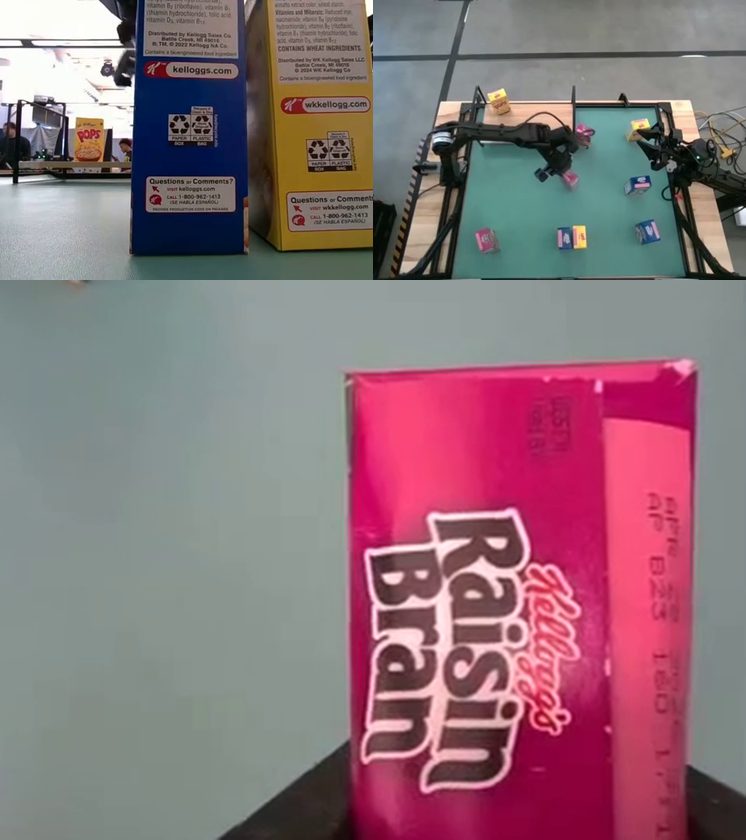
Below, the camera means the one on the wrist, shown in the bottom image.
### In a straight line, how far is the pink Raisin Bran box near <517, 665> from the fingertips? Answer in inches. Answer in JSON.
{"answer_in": 1.5}

